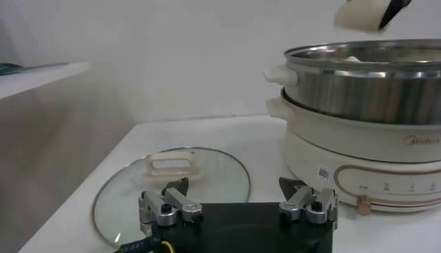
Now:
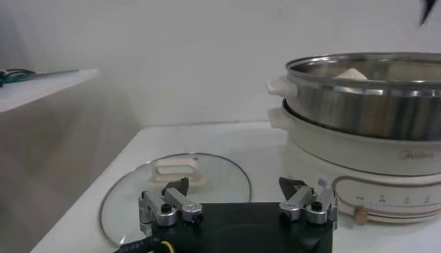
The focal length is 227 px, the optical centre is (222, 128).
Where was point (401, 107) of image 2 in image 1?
[405, 90]
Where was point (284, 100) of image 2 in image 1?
[283, 89]
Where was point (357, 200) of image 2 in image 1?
[361, 189]
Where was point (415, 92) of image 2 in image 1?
[420, 73]
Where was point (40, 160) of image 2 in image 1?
[33, 159]
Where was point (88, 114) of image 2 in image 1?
[81, 110]
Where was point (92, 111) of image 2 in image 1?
[85, 107]
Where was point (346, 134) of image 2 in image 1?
[349, 120]
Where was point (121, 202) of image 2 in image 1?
[115, 198]
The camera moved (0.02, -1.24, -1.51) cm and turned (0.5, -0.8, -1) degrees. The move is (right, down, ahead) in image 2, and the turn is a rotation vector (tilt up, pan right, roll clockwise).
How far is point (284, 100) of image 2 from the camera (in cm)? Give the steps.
Same point in image 1: (283, 89)
Lens distortion: small
With the camera's turn undone = (283, 89) rotated by (-0.5, 0.8, 1) degrees = (287, 92)
Shift in y = 92 − 100 = -8 px, too small to triangulate
Depth by eye ≈ 42.8 cm
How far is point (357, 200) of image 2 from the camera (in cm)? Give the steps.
Same point in image 1: (361, 189)
Lens distortion: small
With the camera's turn undone = (361, 189) rotated by (-0.5, 0.8, 1) degrees = (365, 194)
Shift in x = 365 − 357 = 8 px, too small to triangulate
Depth by eye ≈ 32.9 cm
